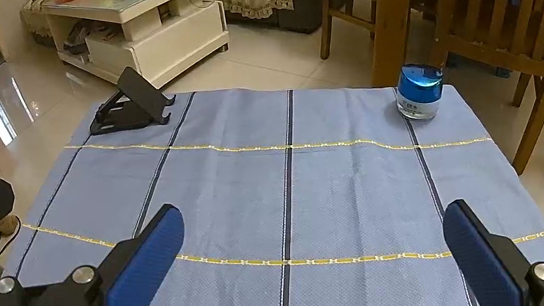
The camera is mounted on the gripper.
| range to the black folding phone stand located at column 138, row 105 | 42.9 centimeters |
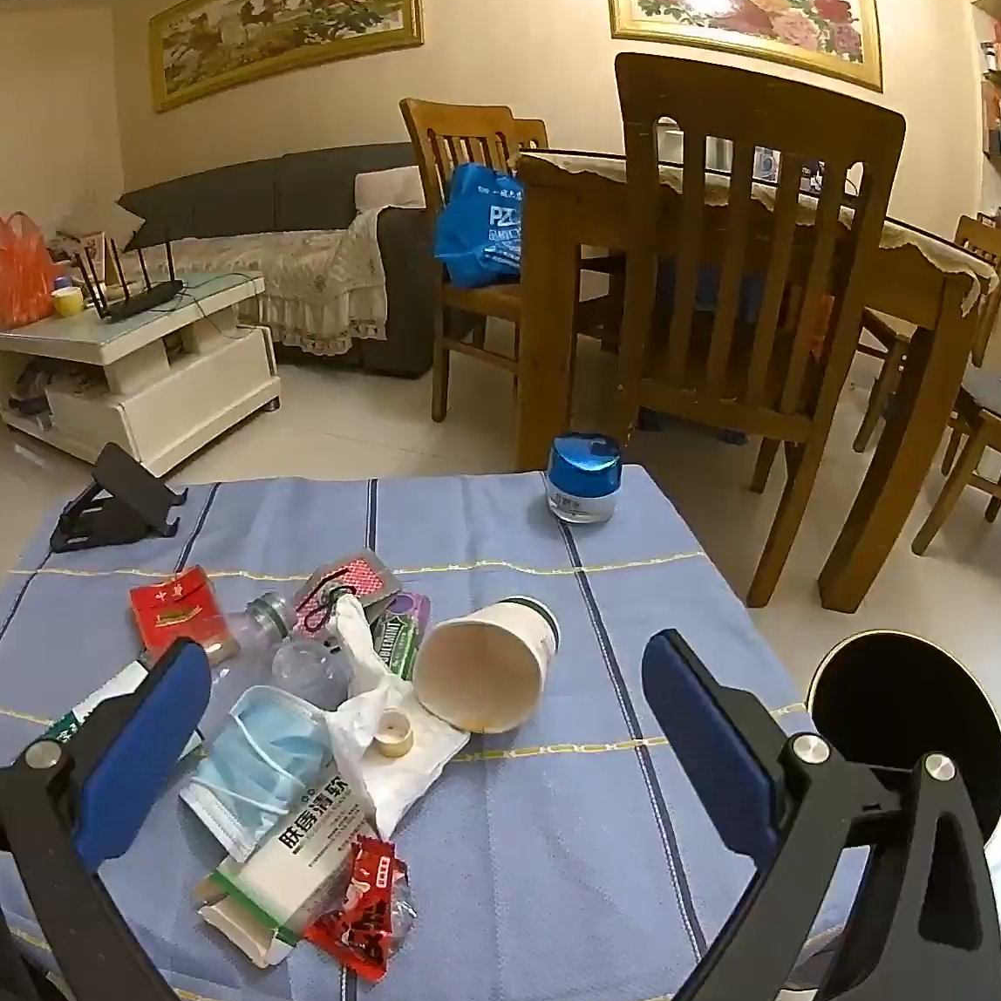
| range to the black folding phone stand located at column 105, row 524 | 45.9 centimeters |
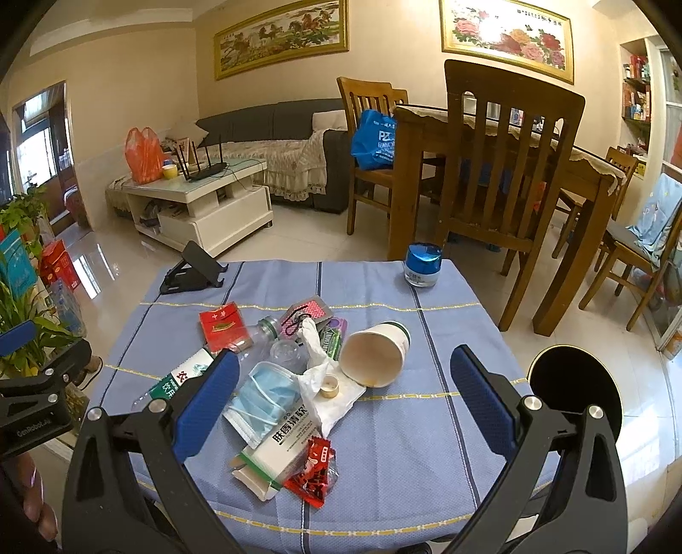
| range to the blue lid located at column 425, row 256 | 42.2 centimeters |
